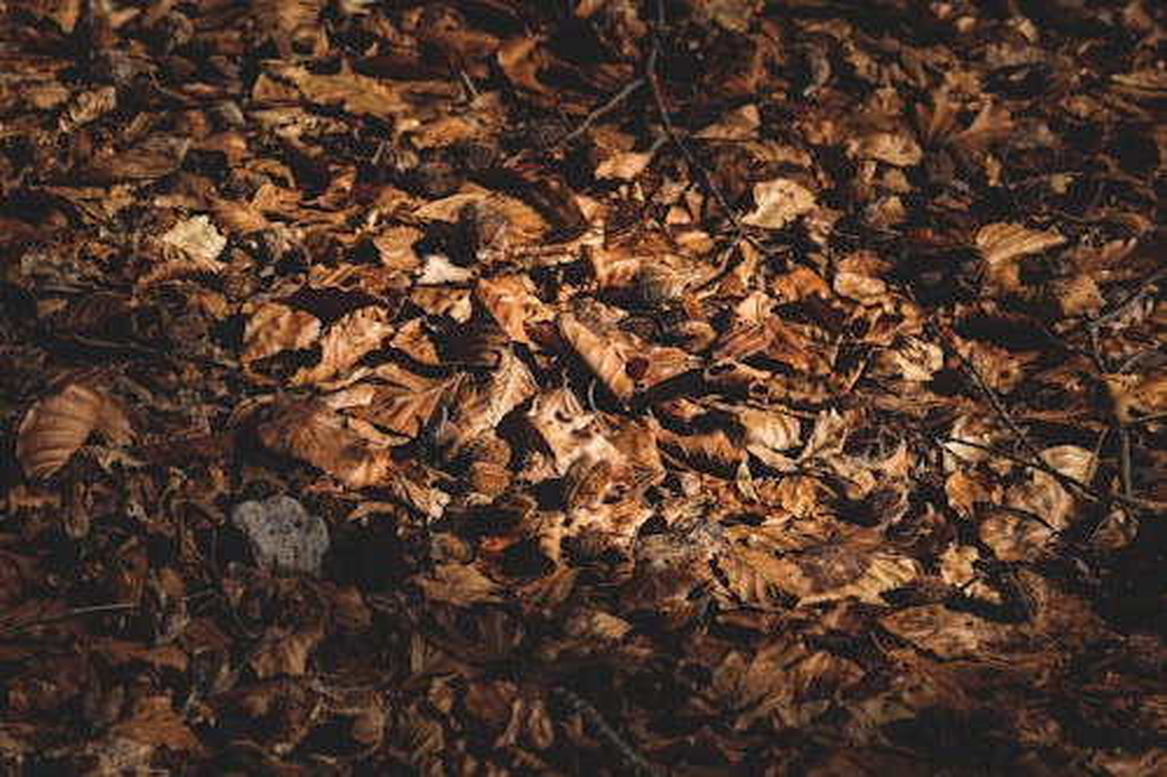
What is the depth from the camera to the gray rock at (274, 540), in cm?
135.6
